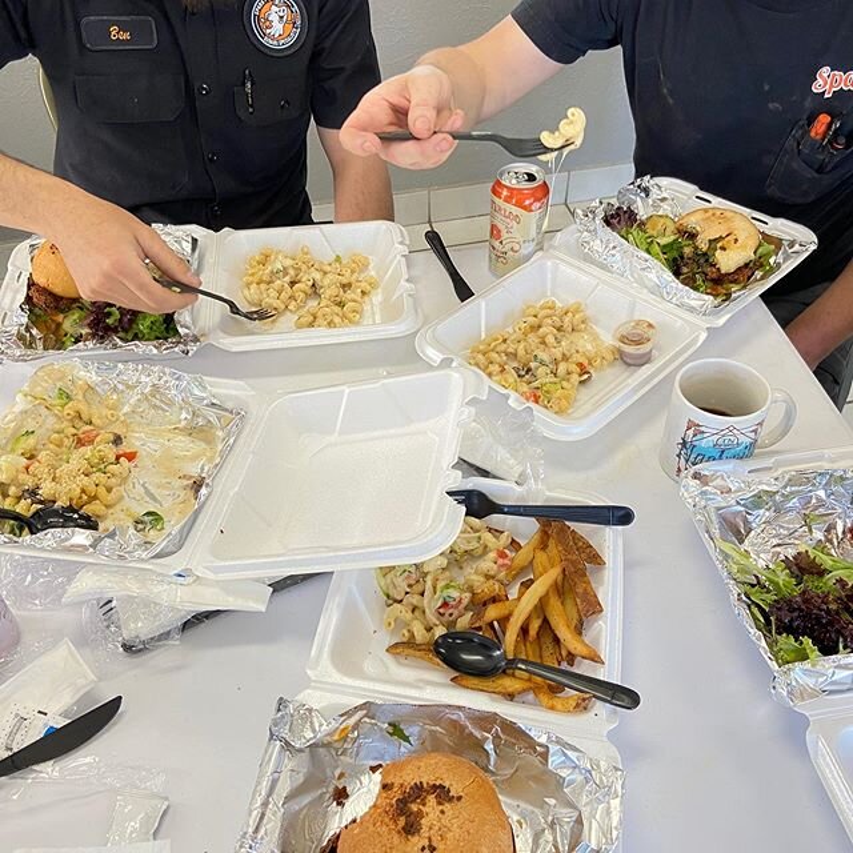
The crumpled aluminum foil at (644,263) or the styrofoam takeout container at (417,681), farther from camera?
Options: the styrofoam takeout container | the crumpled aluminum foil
the crumpled aluminum foil

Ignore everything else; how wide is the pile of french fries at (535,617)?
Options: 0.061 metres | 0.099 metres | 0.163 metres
0.099 metres

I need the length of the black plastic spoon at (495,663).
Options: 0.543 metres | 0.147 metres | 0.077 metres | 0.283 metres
0.147 metres

